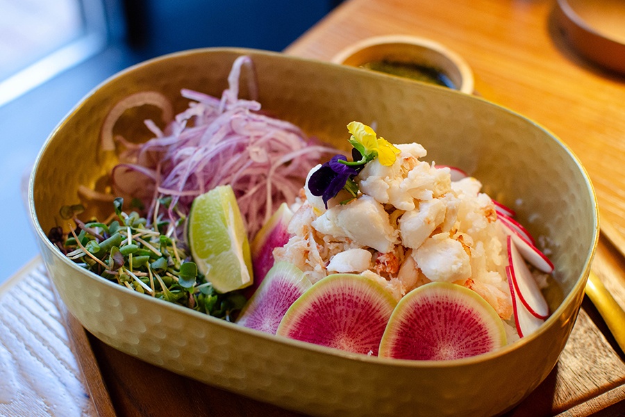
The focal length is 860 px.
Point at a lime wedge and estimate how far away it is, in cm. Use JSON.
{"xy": [220, 240], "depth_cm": 37.9}
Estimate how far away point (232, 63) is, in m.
0.43
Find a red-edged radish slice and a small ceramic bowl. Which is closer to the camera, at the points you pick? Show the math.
Red-edged radish slice: pixel (526, 283), depth ~ 36.0 cm
Small ceramic bowl: pixel (410, 60), depth ~ 48.9 cm
Comparison: 36.0 < 48.9
Closer to the camera: red-edged radish slice
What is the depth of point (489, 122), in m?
0.39
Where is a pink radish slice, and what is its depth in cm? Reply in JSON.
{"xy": [442, 325], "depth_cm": 31.8}
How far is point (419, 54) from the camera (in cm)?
48.5
